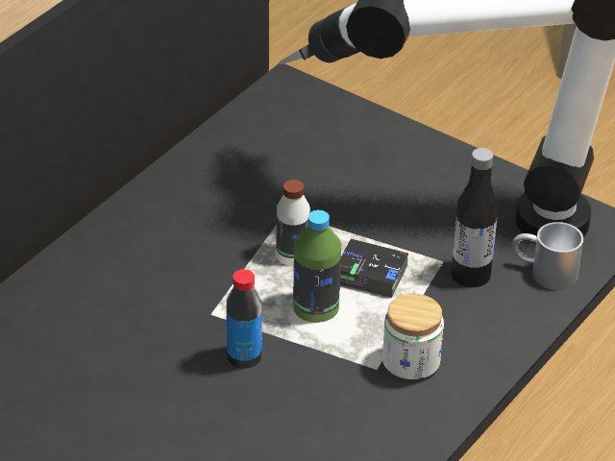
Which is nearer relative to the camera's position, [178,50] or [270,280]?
[270,280]

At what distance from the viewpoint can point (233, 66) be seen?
3303mm

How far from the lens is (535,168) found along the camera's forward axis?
2932 millimetres

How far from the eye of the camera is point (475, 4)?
108.17 inches

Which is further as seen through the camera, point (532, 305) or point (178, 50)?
point (178, 50)

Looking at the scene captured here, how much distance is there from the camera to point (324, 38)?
2.870 metres

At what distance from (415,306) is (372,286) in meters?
0.171

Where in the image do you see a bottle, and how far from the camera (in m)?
(290,220), 2.903 m

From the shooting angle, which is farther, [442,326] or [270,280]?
[270,280]

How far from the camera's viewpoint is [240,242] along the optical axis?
300.0 centimetres

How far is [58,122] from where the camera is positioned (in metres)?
2.938

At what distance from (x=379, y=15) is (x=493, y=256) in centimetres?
45.9

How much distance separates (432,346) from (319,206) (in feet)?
1.356

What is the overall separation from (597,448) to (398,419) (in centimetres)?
115.4

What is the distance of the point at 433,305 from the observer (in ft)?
9.028

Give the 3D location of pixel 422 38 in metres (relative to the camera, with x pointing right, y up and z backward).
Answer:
(0.283, 0.472, -4.816)

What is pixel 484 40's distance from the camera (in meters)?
4.815

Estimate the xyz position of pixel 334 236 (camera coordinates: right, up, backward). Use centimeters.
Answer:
(3.9, -0.9, -280.3)
